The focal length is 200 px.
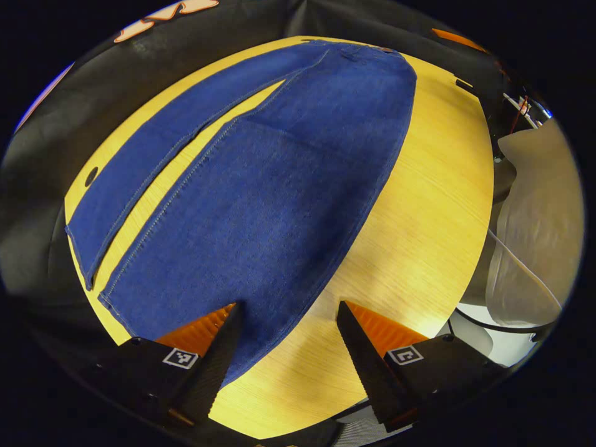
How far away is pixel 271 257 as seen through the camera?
0.521 ft

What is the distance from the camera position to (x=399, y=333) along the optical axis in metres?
0.087

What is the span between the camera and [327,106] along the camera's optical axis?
0.704ft

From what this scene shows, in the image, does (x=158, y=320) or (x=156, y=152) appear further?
(x=156, y=152)

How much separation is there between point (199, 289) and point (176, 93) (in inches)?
17.35

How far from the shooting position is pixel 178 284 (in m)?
0.153

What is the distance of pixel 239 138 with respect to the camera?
204 mm

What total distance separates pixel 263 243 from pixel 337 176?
97 millimetres

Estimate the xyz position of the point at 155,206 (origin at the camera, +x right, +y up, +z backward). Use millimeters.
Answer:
(-159, 23, -183)

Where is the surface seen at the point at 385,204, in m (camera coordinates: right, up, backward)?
(0.081, 0.020, -0.171)

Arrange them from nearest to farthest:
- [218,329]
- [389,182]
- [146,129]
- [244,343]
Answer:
1. [218,329]
2. [244,343]
3. [389,182]
4. [146,129]

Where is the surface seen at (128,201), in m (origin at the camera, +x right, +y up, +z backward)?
(-0.217, 0.035, -0.189)

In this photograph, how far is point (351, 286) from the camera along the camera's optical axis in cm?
15.1

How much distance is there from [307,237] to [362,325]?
3.50 inches

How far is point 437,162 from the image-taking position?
7.30 inches

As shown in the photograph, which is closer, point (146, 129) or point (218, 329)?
point (218, 329)

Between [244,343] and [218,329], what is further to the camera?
[244,343]

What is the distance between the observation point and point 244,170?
0.188m

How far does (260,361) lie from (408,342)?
12.7cm

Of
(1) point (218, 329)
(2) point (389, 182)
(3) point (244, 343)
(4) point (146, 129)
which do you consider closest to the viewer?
(1) point (218, 329)

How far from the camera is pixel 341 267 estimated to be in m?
0.156

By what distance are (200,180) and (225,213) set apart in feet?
0.186

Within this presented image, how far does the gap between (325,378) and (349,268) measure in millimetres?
119
